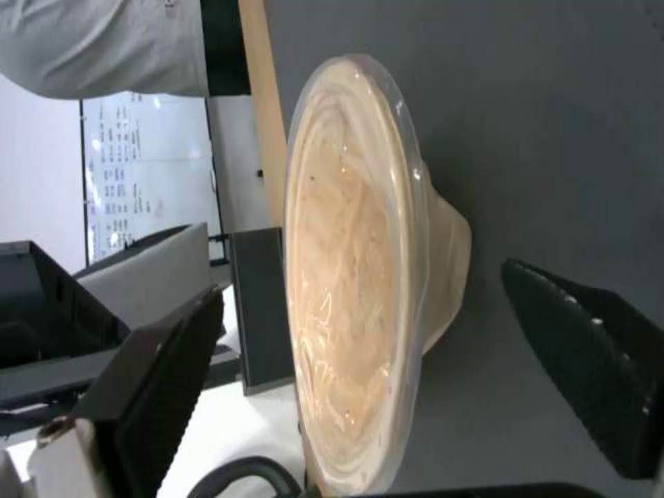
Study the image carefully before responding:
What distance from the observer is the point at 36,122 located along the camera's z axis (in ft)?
7.995

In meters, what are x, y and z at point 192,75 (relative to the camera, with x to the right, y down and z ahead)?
(-0.447, -0.430, 1.078)

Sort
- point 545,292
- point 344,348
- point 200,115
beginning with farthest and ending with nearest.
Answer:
point 200,115, point 344,348, point 545,292

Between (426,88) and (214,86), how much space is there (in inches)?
43.51

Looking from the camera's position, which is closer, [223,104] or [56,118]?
[56,118]

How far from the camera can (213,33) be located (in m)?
1.028

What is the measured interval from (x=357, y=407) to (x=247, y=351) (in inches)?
13.97

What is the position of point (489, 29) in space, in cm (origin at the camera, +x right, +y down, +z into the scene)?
(6.8, -7.2, 14.3)

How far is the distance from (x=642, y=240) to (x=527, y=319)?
0.036 metres

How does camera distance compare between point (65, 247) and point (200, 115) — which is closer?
point (65, 247)

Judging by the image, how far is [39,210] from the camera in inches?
91.51

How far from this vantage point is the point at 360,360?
214mm

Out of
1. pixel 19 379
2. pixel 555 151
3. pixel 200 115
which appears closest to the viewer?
pixel 555 151

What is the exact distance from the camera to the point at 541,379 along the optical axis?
5.38 inches

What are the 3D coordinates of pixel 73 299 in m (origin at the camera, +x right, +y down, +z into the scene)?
(-0.509, 0.071, 0.659)

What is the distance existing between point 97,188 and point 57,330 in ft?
7.060

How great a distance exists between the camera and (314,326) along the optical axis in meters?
0.251

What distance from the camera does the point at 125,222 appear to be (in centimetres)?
244.5

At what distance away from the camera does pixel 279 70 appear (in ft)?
1.707

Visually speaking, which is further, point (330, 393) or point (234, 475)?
point (234, 475)

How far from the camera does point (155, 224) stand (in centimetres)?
253.7

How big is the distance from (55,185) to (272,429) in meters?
2.635

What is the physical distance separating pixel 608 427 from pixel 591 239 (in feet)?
0.179
